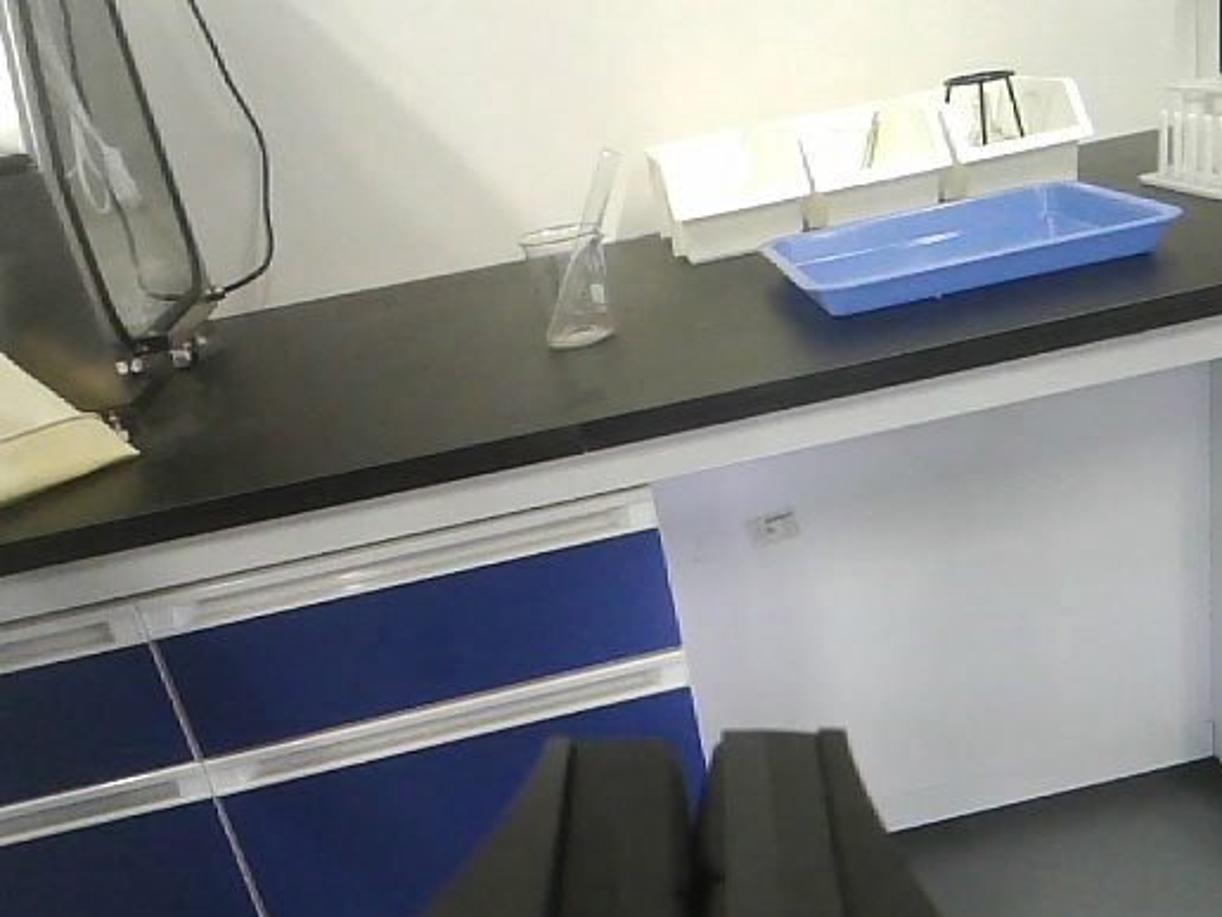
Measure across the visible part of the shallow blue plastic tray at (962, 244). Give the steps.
Physical size ≈ 32.5 cm
Opposite edges: (792, 280), (1160, 204)
Size in the image = sqrt((1160 - 792)^2 + (280 - 204)^2) = 376 px
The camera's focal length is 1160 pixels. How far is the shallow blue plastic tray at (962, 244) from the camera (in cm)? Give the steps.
Depth = focal length * physical size / size in the image = 1160 * 32.5 / 376 = 100.3 cm
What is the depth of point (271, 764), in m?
0.94
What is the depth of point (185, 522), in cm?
84.0
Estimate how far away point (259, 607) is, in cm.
88.8
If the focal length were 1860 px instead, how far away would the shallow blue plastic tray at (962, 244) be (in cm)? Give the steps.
Depth = focal length * physical size / size in the image = 1860 * 32.5 / 376 = 160.8 cm
